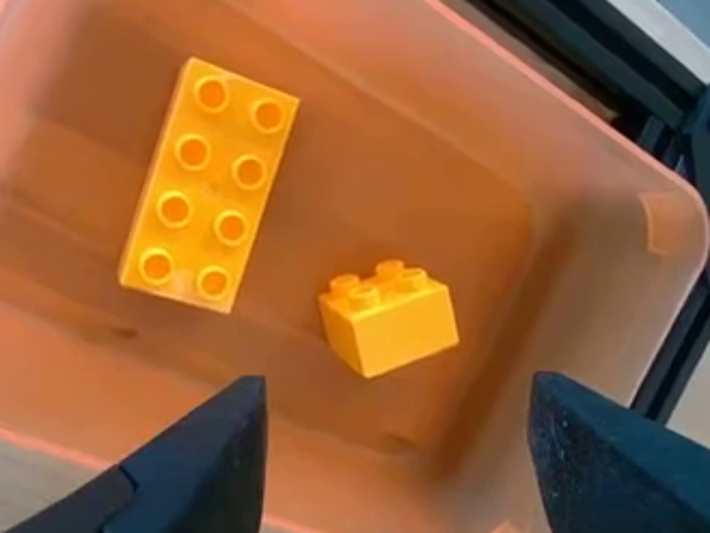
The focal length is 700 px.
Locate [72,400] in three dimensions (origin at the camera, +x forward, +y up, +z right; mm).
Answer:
(181, -35, -74)

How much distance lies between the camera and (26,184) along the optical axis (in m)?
0.194

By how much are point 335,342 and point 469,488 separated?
7.1 centimetres

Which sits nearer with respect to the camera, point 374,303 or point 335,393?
point 374,303

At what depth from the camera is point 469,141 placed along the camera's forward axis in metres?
0.236

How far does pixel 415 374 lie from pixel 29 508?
0.439 feet

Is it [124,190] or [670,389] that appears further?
[670,389]

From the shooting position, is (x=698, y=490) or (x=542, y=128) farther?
(x=542, y=128)

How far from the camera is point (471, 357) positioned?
25.8 cm

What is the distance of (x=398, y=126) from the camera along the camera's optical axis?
231 mm

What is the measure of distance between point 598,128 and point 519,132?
0.118 feet

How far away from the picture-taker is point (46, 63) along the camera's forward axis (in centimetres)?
19.1

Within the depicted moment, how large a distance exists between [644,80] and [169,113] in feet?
0.523

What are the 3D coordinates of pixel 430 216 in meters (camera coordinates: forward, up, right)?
(0.242, 0.017, 0.026)

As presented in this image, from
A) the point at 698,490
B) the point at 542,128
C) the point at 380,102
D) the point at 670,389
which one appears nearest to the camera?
the point at 698,490

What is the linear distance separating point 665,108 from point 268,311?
0.154 m

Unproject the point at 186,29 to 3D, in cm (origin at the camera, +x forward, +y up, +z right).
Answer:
(20.2, 6.9, -4.9)

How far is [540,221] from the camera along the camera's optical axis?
0.255 meters

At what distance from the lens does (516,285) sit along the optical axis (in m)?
0.258

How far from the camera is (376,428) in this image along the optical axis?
249 mm

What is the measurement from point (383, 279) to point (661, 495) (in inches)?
6.28

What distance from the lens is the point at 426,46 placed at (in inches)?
7.15

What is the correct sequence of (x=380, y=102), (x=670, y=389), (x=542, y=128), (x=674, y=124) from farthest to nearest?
(x=670, y=389) > (x=674, y=124) > (x=380, y=102) > (x=542, y=128)
